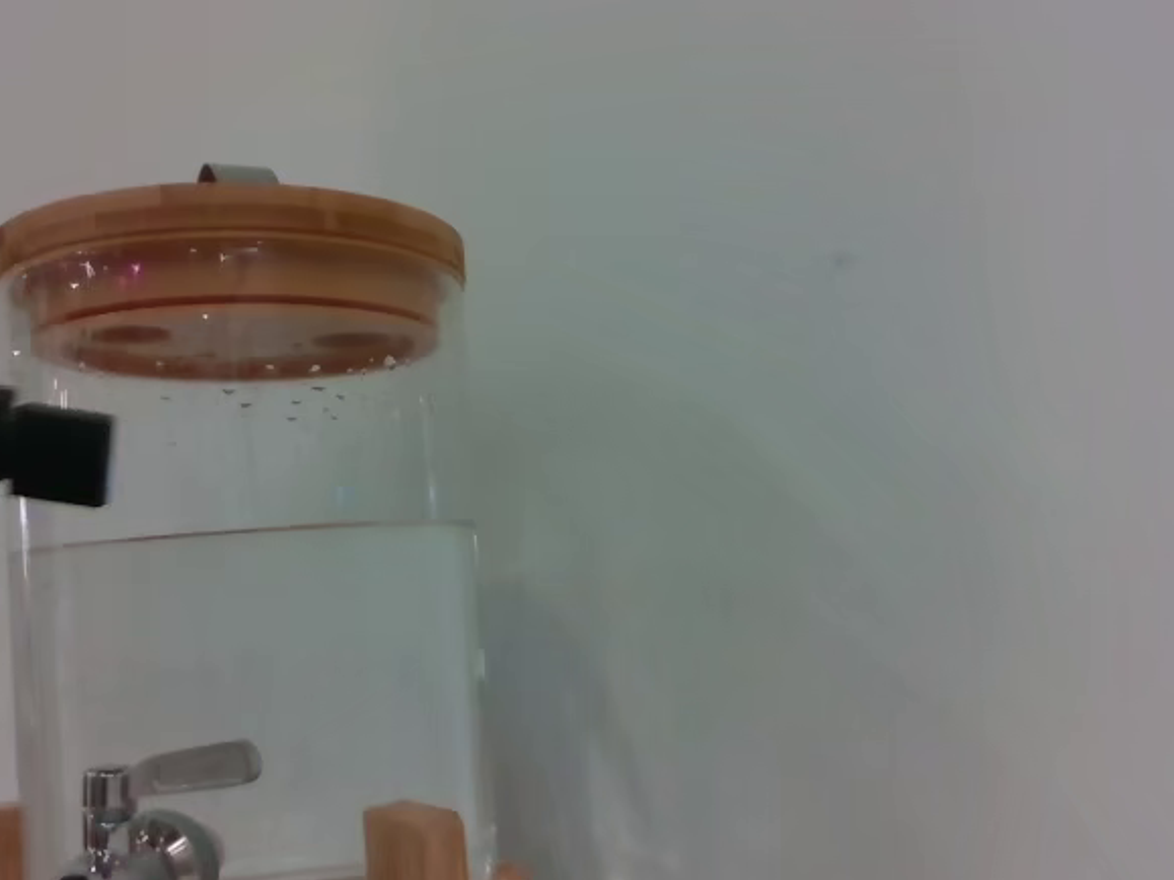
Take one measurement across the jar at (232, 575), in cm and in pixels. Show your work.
True span ~ 14.0 cm
Edge pixels: (13, 586), (472, 563)
Apparent span = sqrt((472 - 13)**2 + (586 - 563)**2) = 460 px
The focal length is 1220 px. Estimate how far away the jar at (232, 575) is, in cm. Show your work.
Depth = focal length * true span / apparent span = 1220 * 14.0 / 460 = 37.1 cm
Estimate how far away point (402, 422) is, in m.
0.391
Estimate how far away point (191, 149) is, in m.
0.622
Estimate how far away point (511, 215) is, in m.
0.518
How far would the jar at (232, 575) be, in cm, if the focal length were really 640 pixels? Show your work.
Depth = focal length * true span / apparent span = 640 * 14.0 / 460 = 19.5 cm
